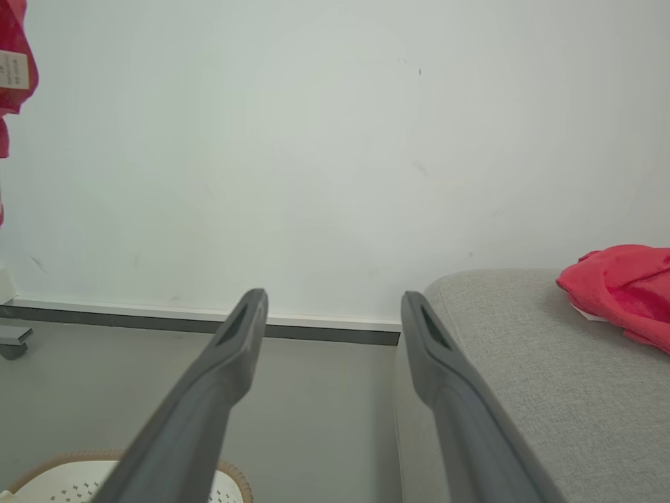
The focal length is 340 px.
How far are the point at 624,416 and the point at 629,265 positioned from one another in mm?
153

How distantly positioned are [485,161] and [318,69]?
0.346m

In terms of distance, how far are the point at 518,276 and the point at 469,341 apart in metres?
0.148

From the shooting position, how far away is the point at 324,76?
2.044 feet

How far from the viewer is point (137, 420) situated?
622 millimetres

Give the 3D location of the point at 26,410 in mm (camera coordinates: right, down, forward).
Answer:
(-617, 315, 641)

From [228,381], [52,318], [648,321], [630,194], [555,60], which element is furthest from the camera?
[52,318]

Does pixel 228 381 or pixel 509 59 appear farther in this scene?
pixel 509 59

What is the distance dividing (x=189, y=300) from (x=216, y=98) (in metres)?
0.466

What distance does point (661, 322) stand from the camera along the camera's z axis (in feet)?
0.920

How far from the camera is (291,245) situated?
0.761 meters

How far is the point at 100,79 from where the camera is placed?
656 millimetres

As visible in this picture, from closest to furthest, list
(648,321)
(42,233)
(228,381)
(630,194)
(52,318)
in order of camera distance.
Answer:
(228,381)
(648,321)
(630,194)
(42,233)
(52,318)

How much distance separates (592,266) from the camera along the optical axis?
335 millimetres

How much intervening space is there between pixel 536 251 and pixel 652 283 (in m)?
0.431

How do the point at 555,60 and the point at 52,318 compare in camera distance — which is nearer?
the point at 555,60

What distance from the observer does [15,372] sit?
0.732 m

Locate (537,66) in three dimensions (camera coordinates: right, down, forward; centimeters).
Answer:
(33.9, -31.0, 58.4)

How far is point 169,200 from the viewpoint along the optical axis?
2.437 ft

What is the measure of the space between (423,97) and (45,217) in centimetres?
86.1

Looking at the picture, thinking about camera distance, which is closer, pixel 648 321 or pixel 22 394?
pixel 648 321

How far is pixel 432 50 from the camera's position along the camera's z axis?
1.941 feet

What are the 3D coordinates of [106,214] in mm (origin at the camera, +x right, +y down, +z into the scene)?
(-509, -83, 769)
